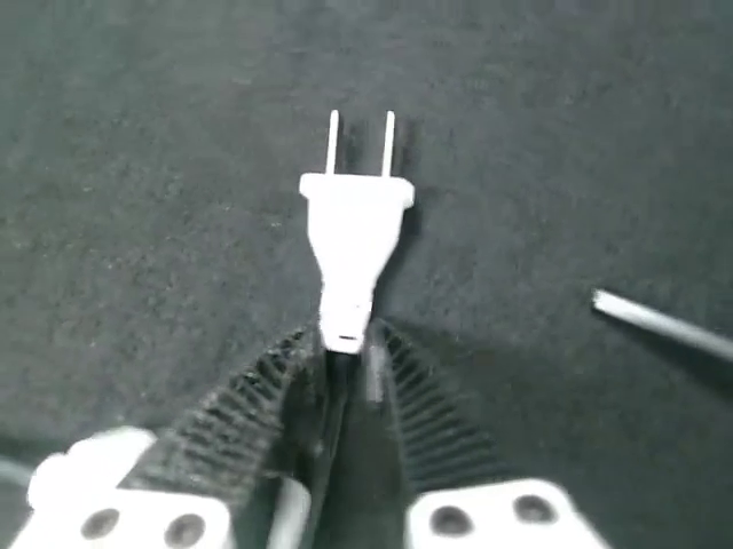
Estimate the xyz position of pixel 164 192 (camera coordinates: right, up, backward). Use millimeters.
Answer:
(-47, 18, -124)

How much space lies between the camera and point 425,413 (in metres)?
0.097

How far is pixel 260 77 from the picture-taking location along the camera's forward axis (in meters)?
0.123

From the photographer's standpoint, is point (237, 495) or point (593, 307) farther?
point (593, 307)

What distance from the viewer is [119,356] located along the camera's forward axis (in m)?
0.125

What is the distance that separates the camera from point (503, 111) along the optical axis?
0.116 metres

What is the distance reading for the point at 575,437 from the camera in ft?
0.371

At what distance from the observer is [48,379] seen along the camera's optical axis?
0.415 ft

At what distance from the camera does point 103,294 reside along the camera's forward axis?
4.93 inches

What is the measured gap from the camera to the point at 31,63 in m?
0.129

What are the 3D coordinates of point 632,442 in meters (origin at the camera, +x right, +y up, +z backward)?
(0.058, -0.038, -0.112)

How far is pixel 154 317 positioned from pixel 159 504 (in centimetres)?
5.7

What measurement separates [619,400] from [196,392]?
0.095m

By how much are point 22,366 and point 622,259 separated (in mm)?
142

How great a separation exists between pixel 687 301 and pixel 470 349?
4.7 centimetres

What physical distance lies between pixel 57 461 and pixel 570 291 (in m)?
0.123

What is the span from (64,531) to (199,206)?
0.072 metres

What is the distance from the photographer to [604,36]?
0.376 feet

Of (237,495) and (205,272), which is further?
(205,272)

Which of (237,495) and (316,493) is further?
(316,493)

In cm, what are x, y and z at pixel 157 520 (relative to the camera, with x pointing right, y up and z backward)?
(-2.8, -3.6, -7.3)
